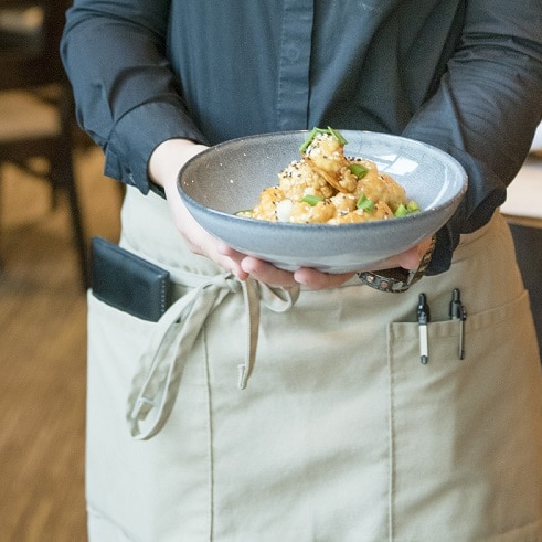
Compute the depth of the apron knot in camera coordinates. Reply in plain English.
Depth: 4.9 ft.
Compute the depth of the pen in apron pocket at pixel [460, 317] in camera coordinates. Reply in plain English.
Depth: 4.9 ft.
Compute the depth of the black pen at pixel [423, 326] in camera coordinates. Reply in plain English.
Depth: 4.9 ft.
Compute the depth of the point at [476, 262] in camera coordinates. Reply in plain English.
Depth: 5.0 ft.
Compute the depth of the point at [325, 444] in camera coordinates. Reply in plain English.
Depth: 5.0 ft.
